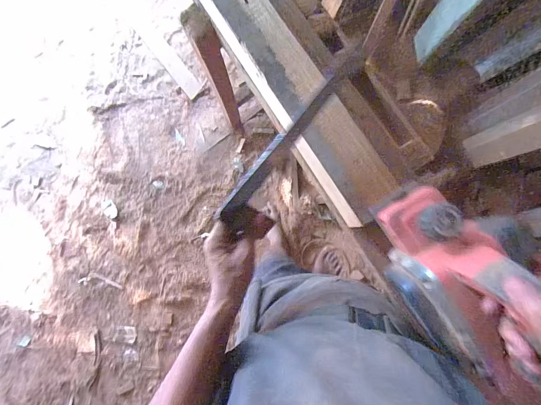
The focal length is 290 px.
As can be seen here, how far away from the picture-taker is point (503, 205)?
3.431 ft

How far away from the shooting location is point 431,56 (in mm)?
1049

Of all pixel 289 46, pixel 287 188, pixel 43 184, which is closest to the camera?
pixel 289 46

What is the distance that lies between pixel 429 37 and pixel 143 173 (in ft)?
4.089

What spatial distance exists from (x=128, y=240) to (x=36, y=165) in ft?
1.948

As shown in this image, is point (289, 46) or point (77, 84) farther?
point (77, 84)

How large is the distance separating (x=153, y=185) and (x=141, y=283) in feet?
1.458

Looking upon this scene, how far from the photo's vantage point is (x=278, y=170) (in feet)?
4.102

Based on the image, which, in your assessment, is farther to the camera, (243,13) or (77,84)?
(77,84)

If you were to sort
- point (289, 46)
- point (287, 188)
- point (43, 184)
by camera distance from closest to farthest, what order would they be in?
1. point (289, 46)
2. point (287, 188)
3. point (43, 184)

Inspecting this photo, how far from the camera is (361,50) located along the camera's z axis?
1.086 meters

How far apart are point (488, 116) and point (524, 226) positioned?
40.5 centimetres

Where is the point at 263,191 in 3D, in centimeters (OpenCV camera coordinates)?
(-3.3, -4.8, 129.7)

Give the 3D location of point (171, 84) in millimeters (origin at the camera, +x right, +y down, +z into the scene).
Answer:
(-455, -544, 1326)

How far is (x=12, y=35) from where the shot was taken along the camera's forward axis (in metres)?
1.429

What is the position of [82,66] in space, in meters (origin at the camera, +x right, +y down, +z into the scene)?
(-0.887, -0.644, 1.367)

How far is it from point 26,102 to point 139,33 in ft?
2.080

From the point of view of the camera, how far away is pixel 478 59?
0.999m

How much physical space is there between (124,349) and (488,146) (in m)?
1.652

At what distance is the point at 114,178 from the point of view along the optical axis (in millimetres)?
1330

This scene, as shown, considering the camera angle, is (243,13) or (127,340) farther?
(127,340)

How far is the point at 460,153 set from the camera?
1093 mm

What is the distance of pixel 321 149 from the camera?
16.68 inches
